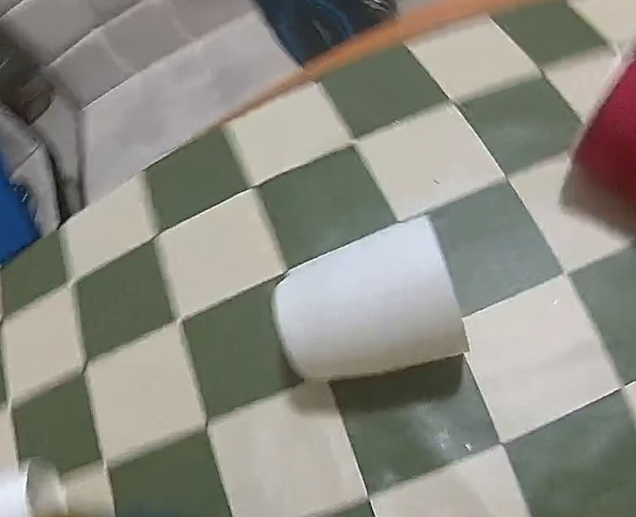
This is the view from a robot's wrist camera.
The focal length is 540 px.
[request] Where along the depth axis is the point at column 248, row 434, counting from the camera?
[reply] 30.1 centimetres
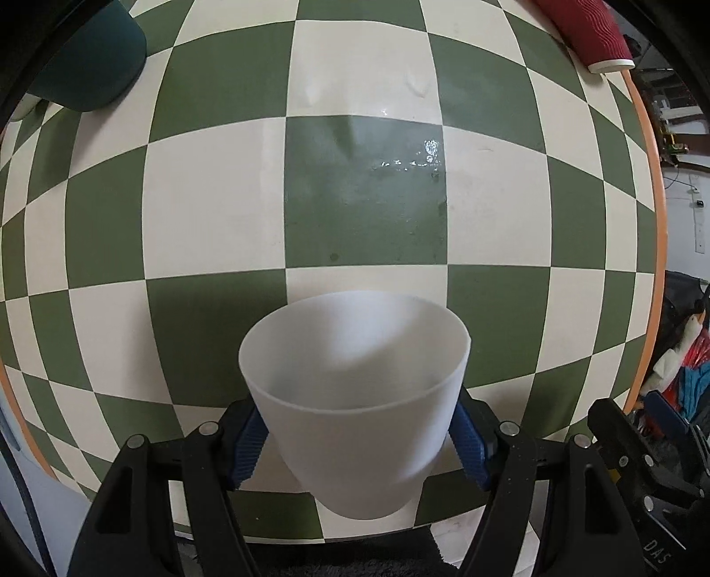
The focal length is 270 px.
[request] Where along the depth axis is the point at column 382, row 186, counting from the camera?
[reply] 11.9 centimetres
